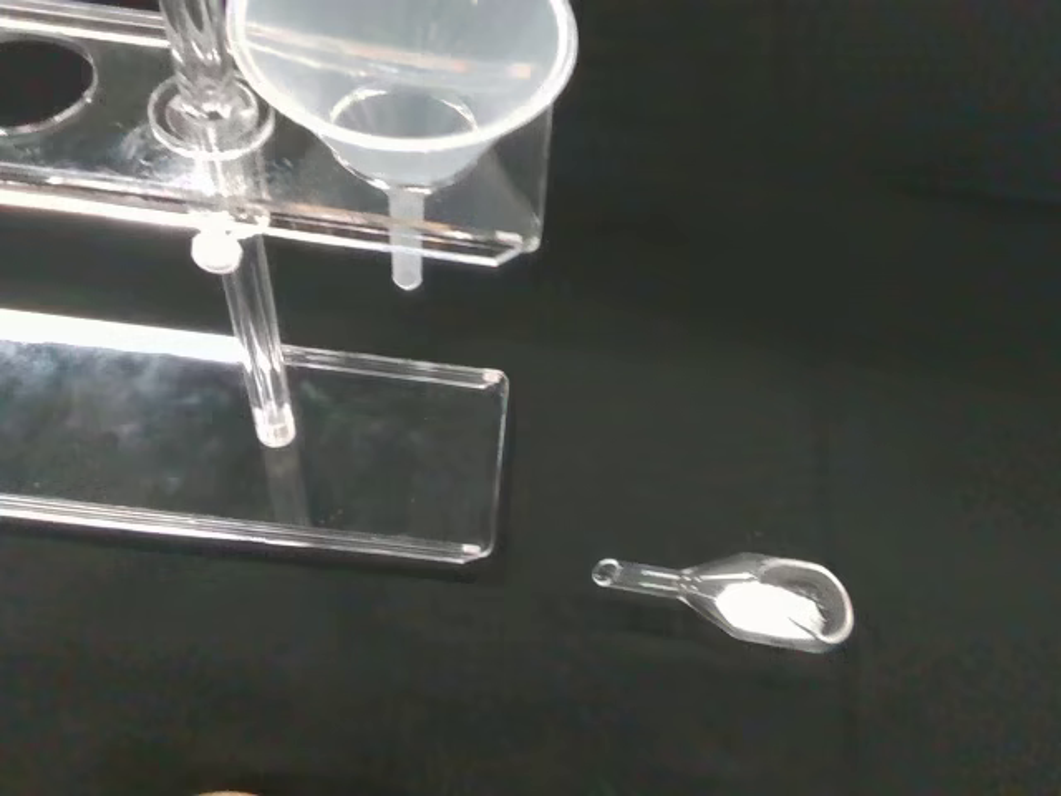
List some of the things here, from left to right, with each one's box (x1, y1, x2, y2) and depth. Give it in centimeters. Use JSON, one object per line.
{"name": "clear acrylic rack", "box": [0, 0, 552, 564], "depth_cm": 44.8}
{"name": "clear glass tube", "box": [159, 0, 237, 116], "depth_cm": 28.7}
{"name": "clear glass tube", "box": [220, 235, 295, 448], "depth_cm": 35.4}
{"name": "translucent plastic funnel", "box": [229, 0, 577, 222], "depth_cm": 29.7}
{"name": "clear glass scoop", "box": [592, 554, 854, 652], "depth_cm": 42.4}

